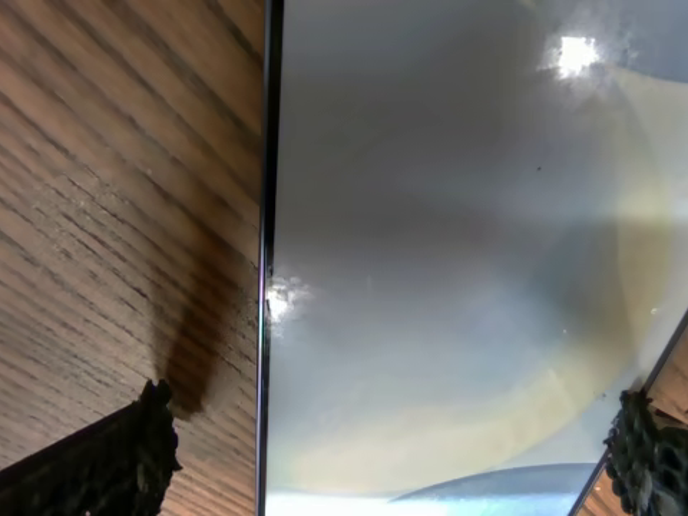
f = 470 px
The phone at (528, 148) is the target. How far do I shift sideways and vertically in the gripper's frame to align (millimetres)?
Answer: Right: 22 millimetres / up: 55 millimetres
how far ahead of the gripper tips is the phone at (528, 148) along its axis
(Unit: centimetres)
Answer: 0.5 centimetres
